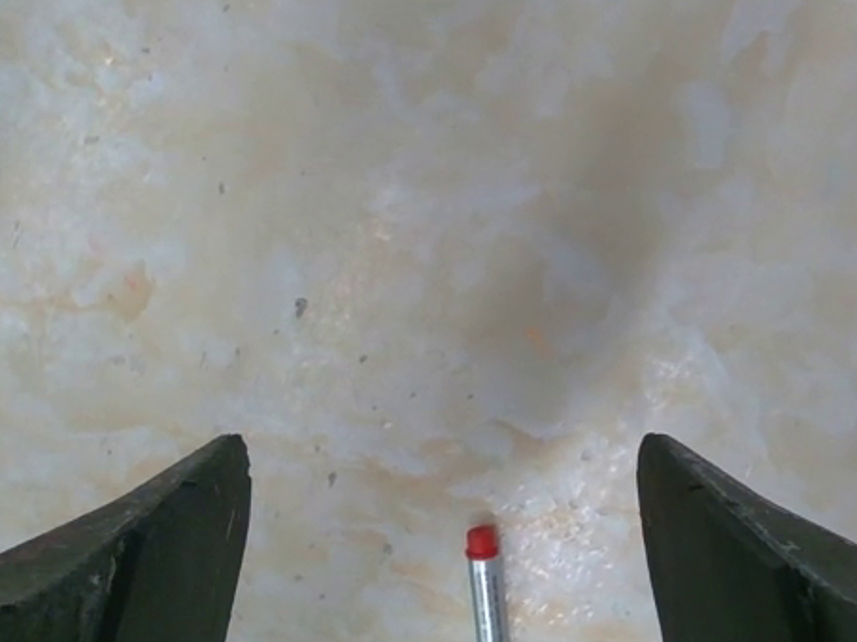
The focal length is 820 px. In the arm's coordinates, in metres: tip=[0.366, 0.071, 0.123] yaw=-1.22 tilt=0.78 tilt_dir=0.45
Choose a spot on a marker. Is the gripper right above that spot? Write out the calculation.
Marker: at (480, 537)
Going straight down, the gripper lands at: (483, 373)
Error right in the picture ≈ 0.000 m
Error up in the picture ≈ -0.052 m
Picture right, in the arm's axes = (cos(yaw), sin(yaw)) = (cos(-1.22), sin(-1.22)) = (0.344, -0.939)
Picture up, in the arm's axes = (-sin(yaw), cos(yaw)) = (0.939, 0.344)
Move = error right * picture right + error up * picture up = 0.000 * (0.344, -0.939) + (-0.052) * (0.939, 0.344) = (-0.049, -0.018) m
Target = tip + move = (0.366, 0.071) + (-0.049, -0.018) = (0.317, 0.053) m
Length of the move = sqrt((-0.049)^2 + (-0.018)^2) = 0.052 m
Lined up (within 0.02 m)? 0.052 >= 0.02, so no
